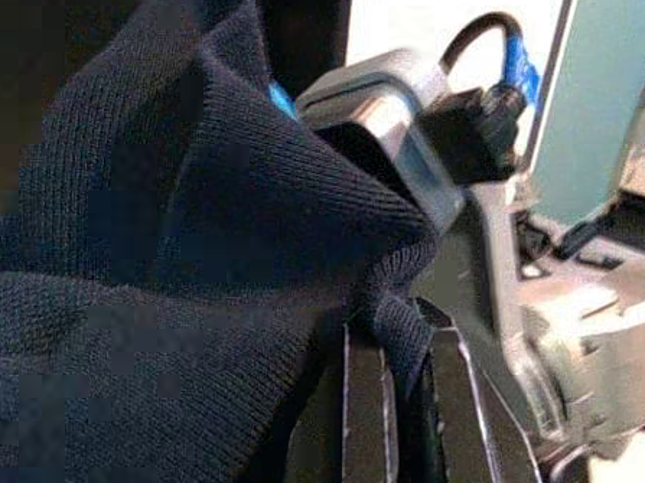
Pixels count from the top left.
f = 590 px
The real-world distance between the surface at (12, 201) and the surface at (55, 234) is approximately 10 mm.
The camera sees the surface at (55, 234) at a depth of 102 mm.
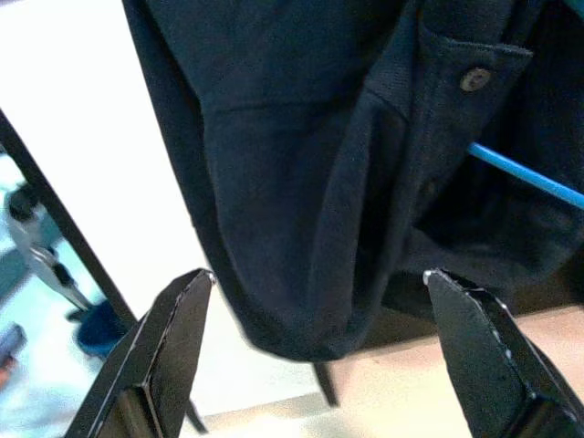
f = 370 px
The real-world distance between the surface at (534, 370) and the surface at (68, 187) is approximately 695 mm.
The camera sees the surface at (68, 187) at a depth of 615 mm.
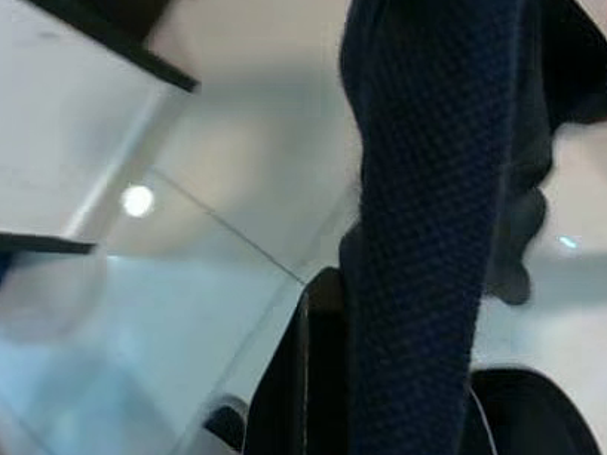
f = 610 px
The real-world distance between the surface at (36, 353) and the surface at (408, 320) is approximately 1097 mm.
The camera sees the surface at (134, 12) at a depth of 929 mm.
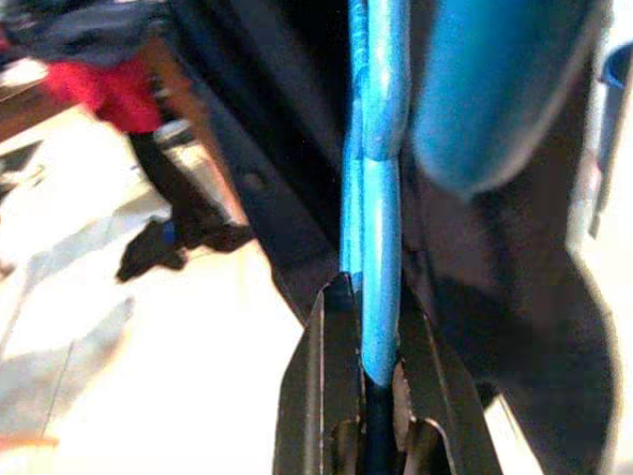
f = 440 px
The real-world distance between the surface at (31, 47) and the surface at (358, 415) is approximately 996 mm.
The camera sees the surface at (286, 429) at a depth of 66 mm.
